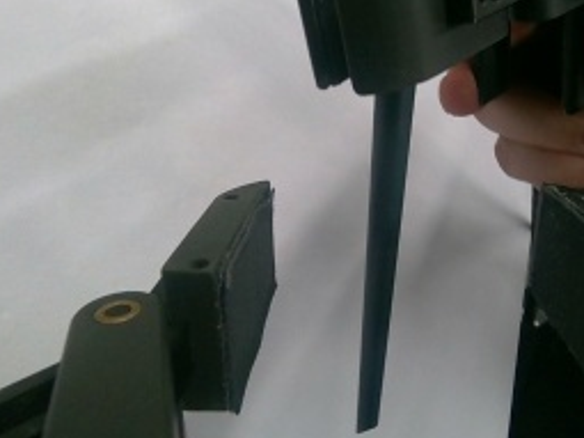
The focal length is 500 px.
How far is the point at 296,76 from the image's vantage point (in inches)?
10.88

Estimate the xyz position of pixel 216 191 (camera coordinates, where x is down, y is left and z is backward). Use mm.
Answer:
(-11, 29, -204)

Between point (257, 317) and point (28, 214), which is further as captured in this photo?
point (28, 214)

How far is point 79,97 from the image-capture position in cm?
19.7

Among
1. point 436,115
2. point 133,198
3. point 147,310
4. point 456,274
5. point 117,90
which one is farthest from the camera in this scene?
point 436,115

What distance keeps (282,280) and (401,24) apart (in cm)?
13.1

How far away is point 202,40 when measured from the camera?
0.830ft

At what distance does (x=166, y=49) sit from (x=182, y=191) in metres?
0.08

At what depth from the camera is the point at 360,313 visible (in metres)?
0.20

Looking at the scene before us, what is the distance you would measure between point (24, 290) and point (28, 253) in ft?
0.04

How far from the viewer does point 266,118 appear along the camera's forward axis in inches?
9.64

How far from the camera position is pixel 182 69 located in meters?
0.23

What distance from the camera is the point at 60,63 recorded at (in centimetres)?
20.2

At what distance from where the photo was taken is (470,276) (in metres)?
0.26

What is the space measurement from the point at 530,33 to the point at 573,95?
0.115 feet

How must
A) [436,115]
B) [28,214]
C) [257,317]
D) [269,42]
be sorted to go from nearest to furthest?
[257,317], [28,214], [269,42], [436,115]

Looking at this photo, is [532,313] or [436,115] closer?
[532,313]

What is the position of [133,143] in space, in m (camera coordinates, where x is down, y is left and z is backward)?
(-0.029, 0.059, -0.197)

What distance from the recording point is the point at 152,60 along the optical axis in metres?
0.23

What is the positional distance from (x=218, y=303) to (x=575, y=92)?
0.12 meters

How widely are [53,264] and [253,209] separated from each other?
90mm

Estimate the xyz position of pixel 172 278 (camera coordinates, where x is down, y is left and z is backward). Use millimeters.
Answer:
(9, 17, -75)

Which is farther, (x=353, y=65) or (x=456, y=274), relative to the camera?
(x=456, y=274)
